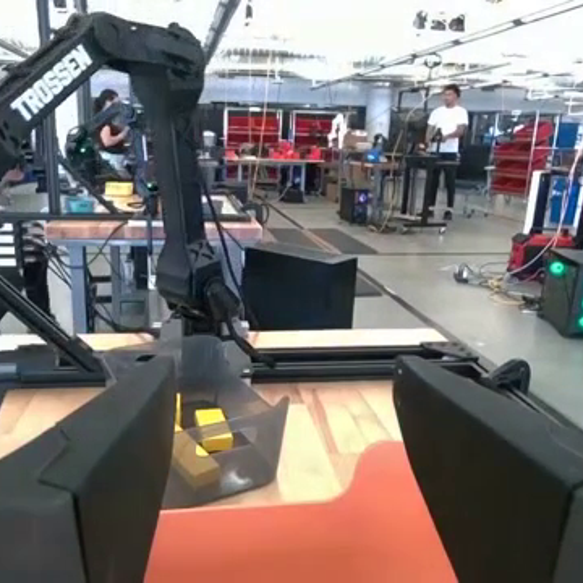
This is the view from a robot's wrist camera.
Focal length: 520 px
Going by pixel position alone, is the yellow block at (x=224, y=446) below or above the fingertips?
below
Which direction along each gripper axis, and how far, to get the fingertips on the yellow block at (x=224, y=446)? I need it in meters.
left 0.031 m, down 0.227 m, forward 0.271 m
